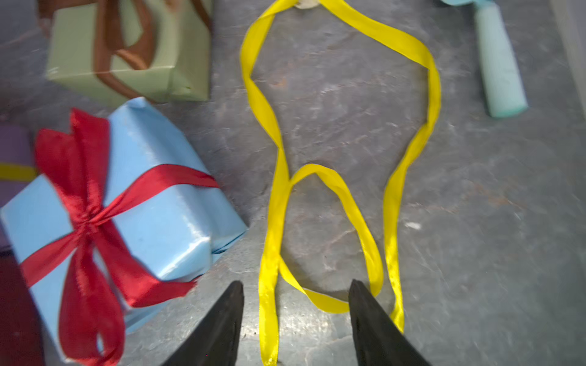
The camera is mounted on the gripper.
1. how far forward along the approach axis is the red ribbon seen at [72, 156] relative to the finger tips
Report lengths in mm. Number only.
74
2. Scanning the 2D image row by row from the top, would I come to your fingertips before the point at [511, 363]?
Yep
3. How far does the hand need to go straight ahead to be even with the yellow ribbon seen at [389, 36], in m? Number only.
0.219
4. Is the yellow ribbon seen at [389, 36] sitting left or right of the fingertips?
right
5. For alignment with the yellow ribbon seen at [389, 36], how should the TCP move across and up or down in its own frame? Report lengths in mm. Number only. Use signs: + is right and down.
108, -119
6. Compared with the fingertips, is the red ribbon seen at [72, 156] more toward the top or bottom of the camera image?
Top
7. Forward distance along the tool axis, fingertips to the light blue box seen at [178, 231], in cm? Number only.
5.1
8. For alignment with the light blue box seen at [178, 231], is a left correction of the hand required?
Yep
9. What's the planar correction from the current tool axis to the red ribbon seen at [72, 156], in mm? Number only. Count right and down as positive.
-161, -34
